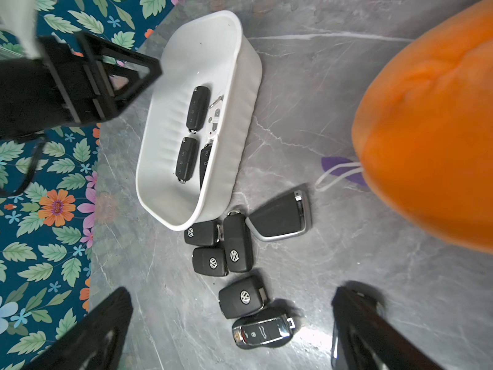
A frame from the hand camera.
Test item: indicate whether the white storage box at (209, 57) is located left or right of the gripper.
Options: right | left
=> left
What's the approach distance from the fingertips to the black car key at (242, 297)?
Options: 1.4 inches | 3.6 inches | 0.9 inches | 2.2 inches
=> 3.6 inches
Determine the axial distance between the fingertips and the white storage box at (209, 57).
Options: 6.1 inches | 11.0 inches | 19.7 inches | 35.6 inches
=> 11.0 inches
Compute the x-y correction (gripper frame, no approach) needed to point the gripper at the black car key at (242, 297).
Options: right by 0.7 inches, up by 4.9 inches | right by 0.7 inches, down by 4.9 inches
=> right by 0.7 inches, down by 4.9 inches
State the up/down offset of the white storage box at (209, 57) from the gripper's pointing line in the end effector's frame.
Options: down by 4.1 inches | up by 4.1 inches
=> up by 4.1 inches
